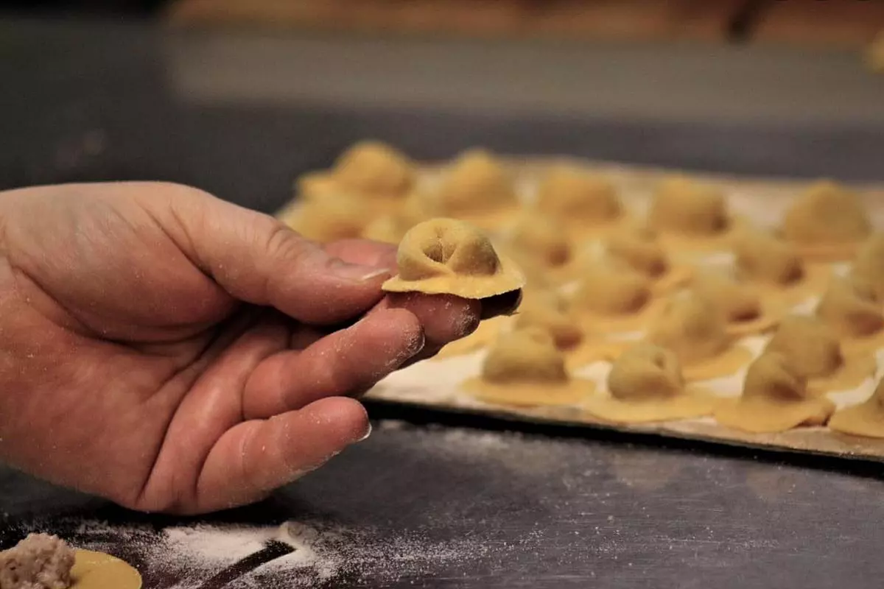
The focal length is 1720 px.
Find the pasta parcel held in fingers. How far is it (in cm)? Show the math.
Position in the image: (451, 262)
Endpoints: (397, 253), (524, 278)
Span in pixels = √((524 - 397)² + (278 - 253)²) = 129 px
True span ≈ 3.4 cm
Depth = focal length × true span / span in pixels = 1720 × 3.4 / 129 = 45.3 cm
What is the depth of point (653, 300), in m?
0.61
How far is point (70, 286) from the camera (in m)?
0.47
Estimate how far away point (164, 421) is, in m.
0.49
